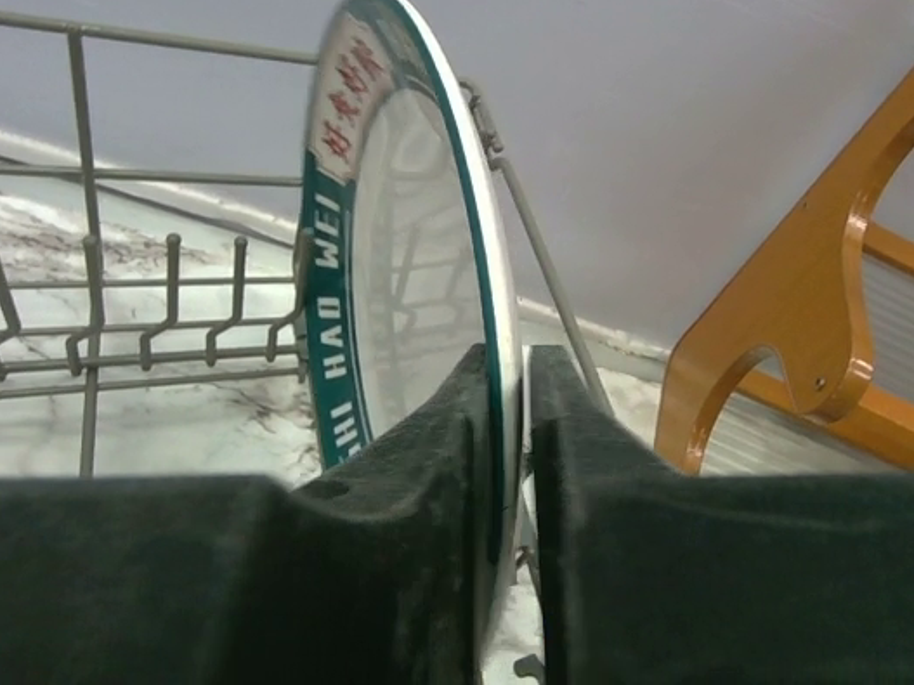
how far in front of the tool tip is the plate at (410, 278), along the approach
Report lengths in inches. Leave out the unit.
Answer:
2.1
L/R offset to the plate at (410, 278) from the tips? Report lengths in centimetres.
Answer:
left 3.4
